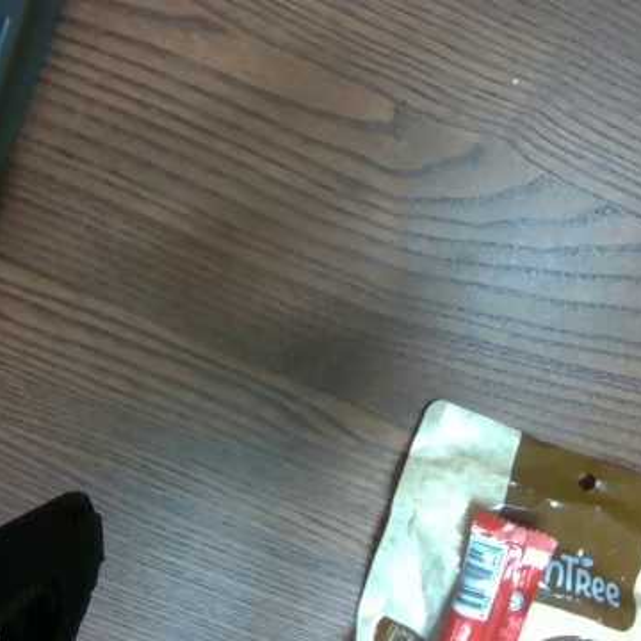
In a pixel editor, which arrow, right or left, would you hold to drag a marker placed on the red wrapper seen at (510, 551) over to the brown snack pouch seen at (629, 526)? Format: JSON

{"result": "right"}

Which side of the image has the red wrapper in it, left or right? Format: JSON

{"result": "right"}

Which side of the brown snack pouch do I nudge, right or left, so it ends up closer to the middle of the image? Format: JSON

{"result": "right"}

